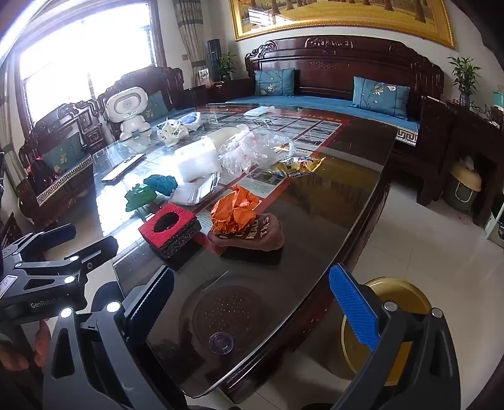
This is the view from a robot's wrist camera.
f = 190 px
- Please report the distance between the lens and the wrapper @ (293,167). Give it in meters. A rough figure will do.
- Depth: 0.30m.
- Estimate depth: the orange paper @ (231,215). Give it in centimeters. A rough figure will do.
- Looks like 22cm.
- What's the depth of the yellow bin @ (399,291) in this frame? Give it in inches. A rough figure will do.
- Somewhere near 15in.
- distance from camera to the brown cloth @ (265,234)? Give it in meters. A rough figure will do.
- 0.21m from the camera.
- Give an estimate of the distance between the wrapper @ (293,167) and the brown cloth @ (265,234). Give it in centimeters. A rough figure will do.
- Straight line: 14cm.
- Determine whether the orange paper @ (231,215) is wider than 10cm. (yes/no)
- no
